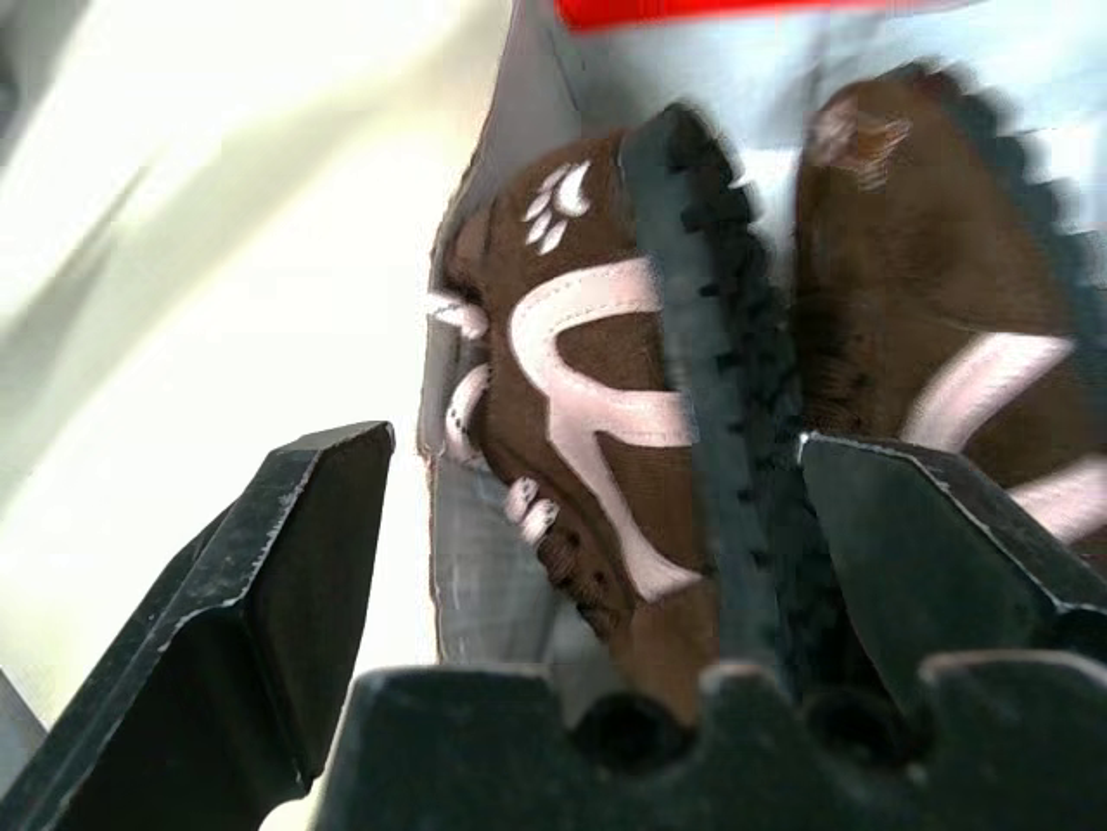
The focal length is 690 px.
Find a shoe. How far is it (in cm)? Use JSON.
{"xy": [594, 276], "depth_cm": 13.2}
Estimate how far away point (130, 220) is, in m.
0.297
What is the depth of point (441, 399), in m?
0.154
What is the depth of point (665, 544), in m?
0.132
